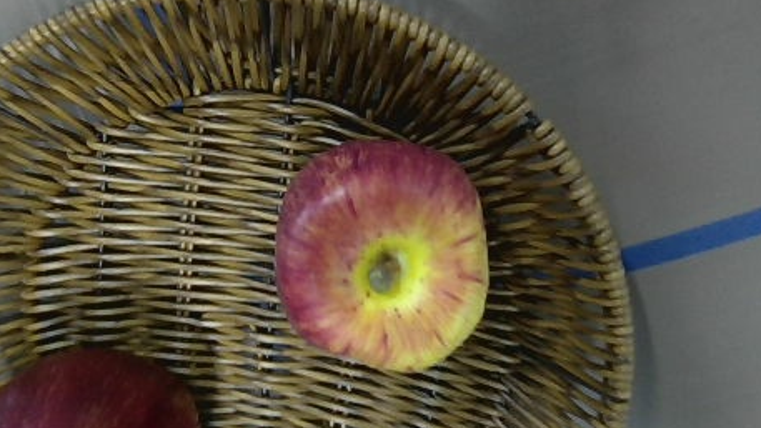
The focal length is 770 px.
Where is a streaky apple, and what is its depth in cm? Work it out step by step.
Position in the image: (380, 240)
Endpoints: (382, 140), (382, 367)
Apparent span = 367 - 140 = 227 px
True span ≈ 6.4 cm
Distance from the camera = focal length · true span / apparent span = 770 · 6.4 / 227 = 21.7 cm
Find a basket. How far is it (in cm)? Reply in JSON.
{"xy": [90, 192], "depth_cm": 26.7}
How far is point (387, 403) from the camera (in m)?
0.290
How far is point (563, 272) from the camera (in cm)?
25.7
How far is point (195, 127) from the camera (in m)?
0.260
